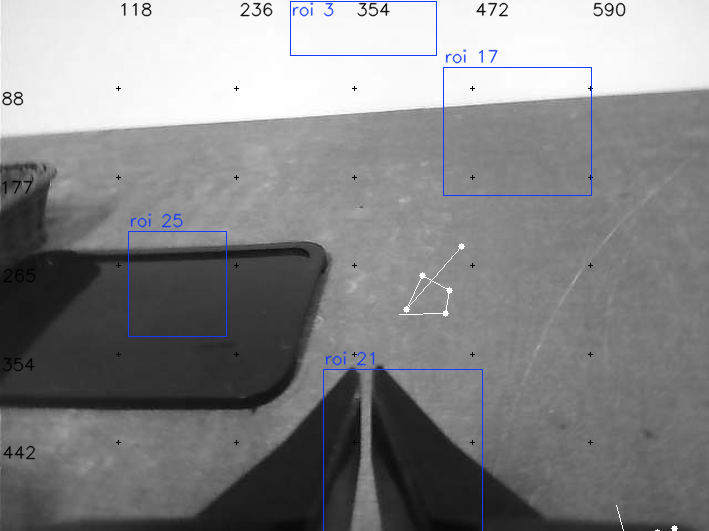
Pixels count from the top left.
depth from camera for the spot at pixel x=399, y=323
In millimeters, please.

320

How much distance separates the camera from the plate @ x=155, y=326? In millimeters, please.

340

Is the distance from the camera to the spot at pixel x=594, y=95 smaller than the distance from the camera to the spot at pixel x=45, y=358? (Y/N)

N

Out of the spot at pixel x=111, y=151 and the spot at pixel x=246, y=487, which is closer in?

spot at pixel x=246, y=487

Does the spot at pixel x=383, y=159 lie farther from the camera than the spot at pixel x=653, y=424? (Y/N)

Y

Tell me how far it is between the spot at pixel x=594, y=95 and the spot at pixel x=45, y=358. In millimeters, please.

669

